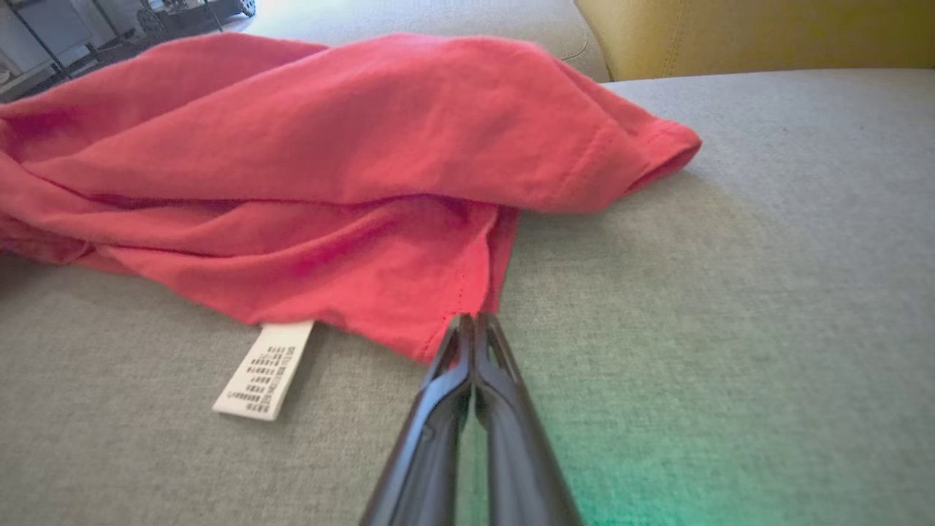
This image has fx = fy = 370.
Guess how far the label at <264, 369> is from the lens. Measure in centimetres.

13.3 cm

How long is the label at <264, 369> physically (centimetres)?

3.4 cm

